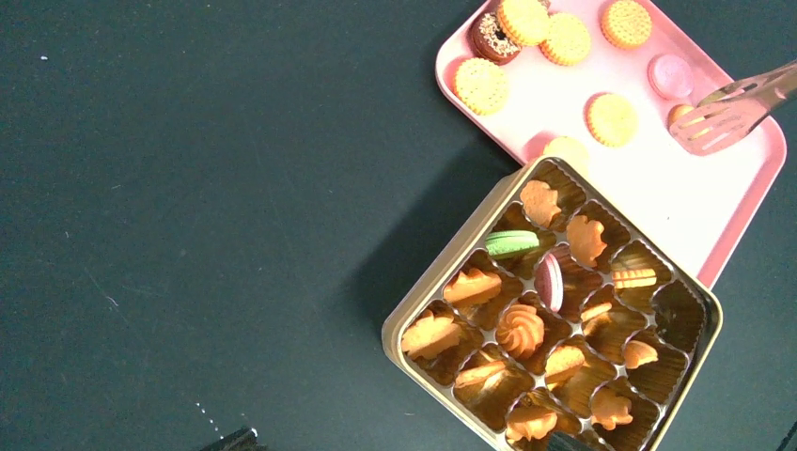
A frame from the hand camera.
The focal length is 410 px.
The orange cookie near 613,121 sits 0.354 meters from the camera.
In the depth comparison of the mostly compartmented tin near 538,365 and the pink tray, the closer one is the mostly compartmented tin.
The span of the orange cookie near 613,121 from edge to edge is 0.047 meters.
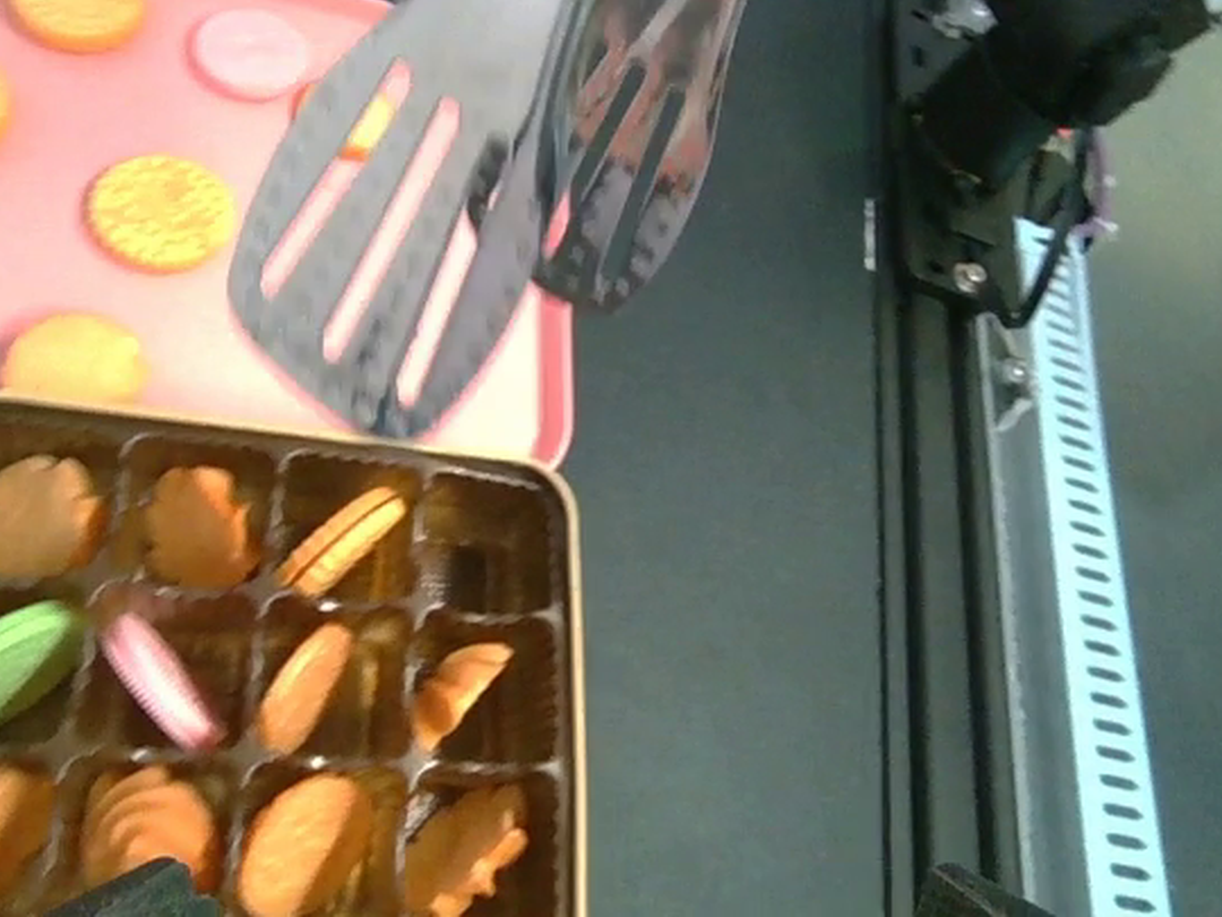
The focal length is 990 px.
The pale pink cookie near 247,46 sits 0.395 meters from the camera.
The span of the pale pink cookie near 247,46 from edge to edge is 0.046 meters.
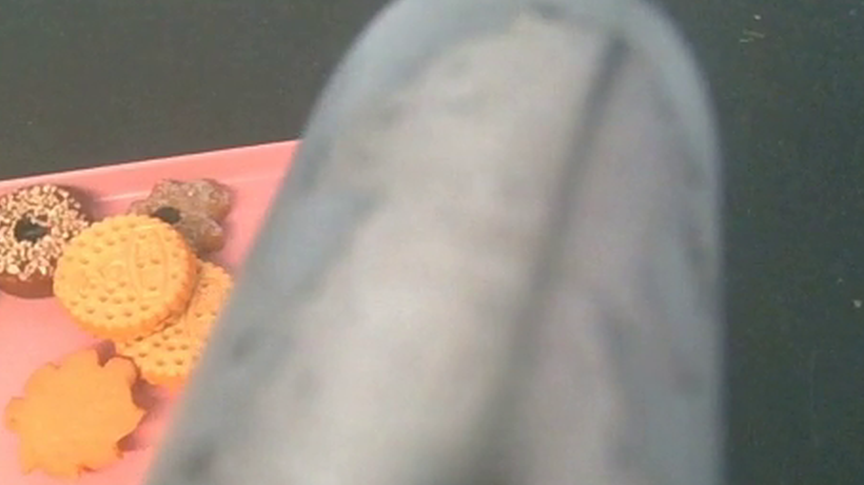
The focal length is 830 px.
The orange cookie near 77,415 sits 0.259 meters from the camera.
